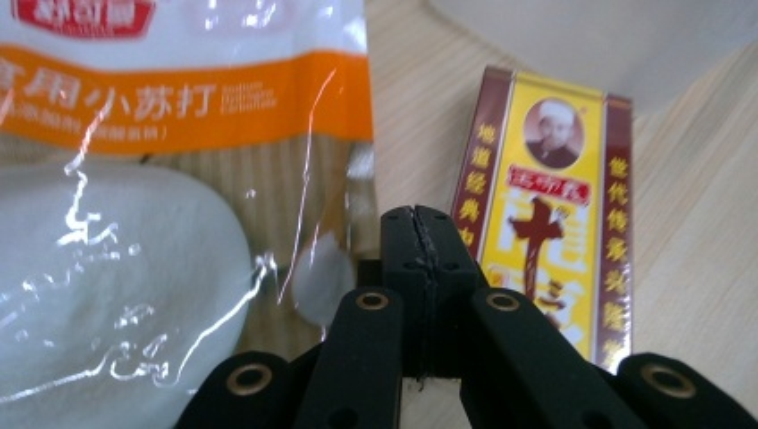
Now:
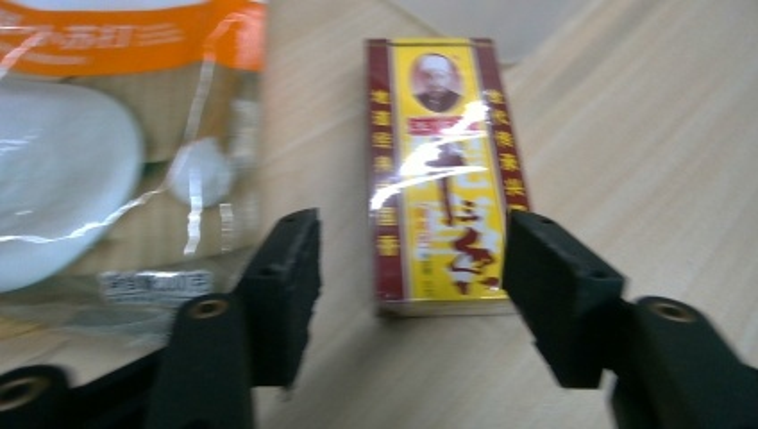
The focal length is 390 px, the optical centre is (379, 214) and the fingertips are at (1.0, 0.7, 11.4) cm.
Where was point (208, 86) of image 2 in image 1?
[318, 166]
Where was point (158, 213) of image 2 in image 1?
[283, 342]
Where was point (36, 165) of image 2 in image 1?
[125, 278]
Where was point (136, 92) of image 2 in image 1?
[230, 173]
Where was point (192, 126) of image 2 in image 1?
[307, 220]
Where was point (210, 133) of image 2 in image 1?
[327, 227]
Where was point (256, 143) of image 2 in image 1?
[375, 231]
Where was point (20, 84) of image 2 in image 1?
[93, 169]
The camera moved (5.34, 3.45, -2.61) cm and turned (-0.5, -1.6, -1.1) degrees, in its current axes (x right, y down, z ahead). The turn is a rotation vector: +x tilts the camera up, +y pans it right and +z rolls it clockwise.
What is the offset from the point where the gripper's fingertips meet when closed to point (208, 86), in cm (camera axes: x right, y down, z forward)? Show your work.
Same point in image 1: (318, 166)
Lens distortion: small
Corrected for the turn = (318, 166) rotated by (0.5, 1.6, 1.1) degrees = (330, 162)
Shift in x = 330 − 208 = 122 px
Pixels from centre = 330 − 379 = -49 px
Depth = (focal length × move right − pixels from centre × move ahead) / shift = (390 × 5.34 − (-49) × (-2.61)) / 122 = (2082.6 − 127.89) / 122 = 1954.71 / 122 = 16.0 cm
Right of the camera = (x − centre x) × depth / focal length = (208 − 379) × 16.0 / 390 = -7.0 cm
Down from the camera = (y − centre y) × depth / focal length = (86 − 214) × 16.0 / 390 = -5.3 cm
From the fingertips = (right, down, depth) − fingertips = (-7.0, -5.3, 16.0) − (1.0, 0.7, 11.4) = (-8.0, -6.0, 4.6) cm
Between the fingers? no
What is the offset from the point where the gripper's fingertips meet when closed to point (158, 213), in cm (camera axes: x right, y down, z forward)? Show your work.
Same point in image 1: (283, 342)
Lens distortion: small
Corrected for the turn = (283, 342) rotated by (0.5, 1.6, 1.1) degrees = (292, 336)
Shift in x = 292 − 158 = 134 px
Pixels from centre = 292 − 379 = -87 px
Depth = (focal length × move right − pixels from centre × move ahead) / shift = (390 × 5.34 − (-87) × (-2.61)) / 134 = (2082.6 − 227.07) / 134 = 1855.53 / 134 = 13.8 cm
Right of the camera = (x − centre x) × depth / focal length = (158 − 379) × 13.8 / 390 = -7.8 cm
Down from the camera = (y − centre y) × depth / focal length = (213 − 214) × 13.8 / 390 = 0.0 cm
From the fingertips = (right, down, depth) − fingertips = (-7.8, 0.0, 13.8) − (1.0, 0.7, 11.4) = (-8.8, -0.7, 2.4) cm
Between the fingers? no
